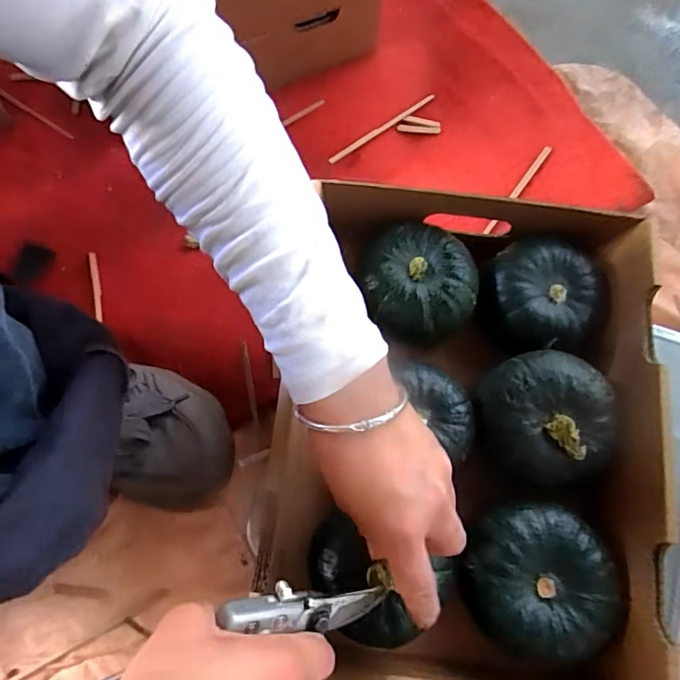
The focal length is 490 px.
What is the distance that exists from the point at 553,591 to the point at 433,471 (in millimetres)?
141

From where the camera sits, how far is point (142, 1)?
0.202 meters

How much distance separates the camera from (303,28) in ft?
1.833

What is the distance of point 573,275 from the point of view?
1.227ft

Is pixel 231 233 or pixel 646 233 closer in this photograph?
pixel 231 233

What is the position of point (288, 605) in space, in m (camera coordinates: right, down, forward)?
(-0.027, 0.141, 0.262)

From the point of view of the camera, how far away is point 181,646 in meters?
0.217

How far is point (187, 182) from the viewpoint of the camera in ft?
0.788

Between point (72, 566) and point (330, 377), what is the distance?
15.08 inches

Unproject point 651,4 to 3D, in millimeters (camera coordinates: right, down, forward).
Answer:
(411, -443, 648)

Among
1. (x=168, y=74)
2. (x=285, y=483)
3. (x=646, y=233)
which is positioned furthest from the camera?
(x=646, y=233)

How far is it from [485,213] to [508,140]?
0.223m

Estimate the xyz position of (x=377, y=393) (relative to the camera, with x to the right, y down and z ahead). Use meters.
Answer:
(0.020, 0.028, 0.261)

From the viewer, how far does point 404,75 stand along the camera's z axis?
0.611m

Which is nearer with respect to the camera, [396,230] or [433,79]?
[396,230]

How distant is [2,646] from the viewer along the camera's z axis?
449mm

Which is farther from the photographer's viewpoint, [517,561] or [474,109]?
[474,109]

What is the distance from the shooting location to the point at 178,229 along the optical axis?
549mm

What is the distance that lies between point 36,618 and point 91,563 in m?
0.064

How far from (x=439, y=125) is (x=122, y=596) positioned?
1.982 ft

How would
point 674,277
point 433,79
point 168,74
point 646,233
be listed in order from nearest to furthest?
point 168,74 < point 646,233 < point 674,277 < point 433,79

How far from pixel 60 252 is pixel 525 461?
521 mm

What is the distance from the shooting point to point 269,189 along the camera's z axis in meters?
0.243
